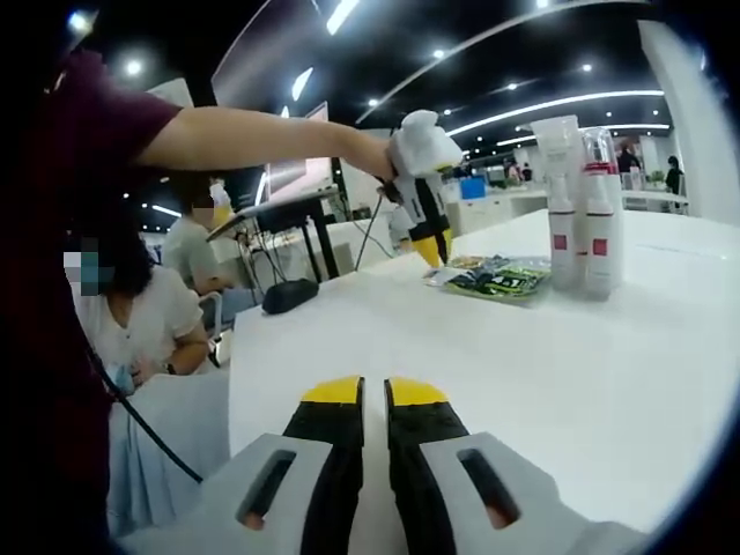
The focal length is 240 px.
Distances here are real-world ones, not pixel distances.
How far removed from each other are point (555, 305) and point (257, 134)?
37.7cm

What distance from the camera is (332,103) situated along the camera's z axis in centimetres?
324.9

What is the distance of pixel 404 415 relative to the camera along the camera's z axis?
0.261 ft

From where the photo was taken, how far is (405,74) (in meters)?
2.66

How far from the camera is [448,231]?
1.113ft

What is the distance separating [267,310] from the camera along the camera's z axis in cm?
33.7

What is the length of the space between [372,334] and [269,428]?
129 millimetres

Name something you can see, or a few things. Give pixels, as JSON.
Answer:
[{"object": "seated person", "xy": [139, 312]}]

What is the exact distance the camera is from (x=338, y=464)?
5.5cm

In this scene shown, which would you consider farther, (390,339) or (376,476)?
(390,339)

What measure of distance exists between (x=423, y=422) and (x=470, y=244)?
483mm

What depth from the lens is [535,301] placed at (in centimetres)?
20.4

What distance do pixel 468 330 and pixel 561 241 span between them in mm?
132

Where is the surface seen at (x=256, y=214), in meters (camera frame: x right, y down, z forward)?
(-0.226, -0.110, 0.418)

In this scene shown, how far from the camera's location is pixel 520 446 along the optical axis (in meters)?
0.08

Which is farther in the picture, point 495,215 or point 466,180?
point 466,180

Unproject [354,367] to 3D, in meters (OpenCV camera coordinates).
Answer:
(-0.016, 0.074, 0.181)

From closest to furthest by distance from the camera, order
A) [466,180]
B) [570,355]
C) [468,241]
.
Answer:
[570,355]
[468,241]
[466,180]
